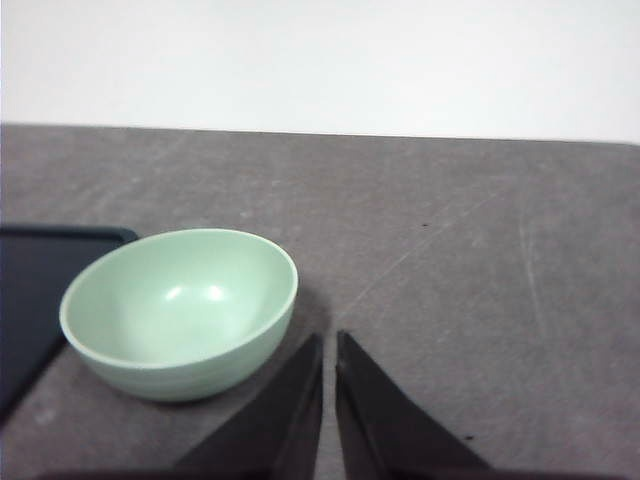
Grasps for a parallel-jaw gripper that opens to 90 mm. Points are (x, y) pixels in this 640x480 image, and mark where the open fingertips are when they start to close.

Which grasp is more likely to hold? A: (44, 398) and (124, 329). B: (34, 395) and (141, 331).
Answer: B

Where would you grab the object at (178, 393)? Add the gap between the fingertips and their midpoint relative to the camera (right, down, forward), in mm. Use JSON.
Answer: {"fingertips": [[30, 374], [140, 348]], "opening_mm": 58, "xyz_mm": [-139, 70, 261]}

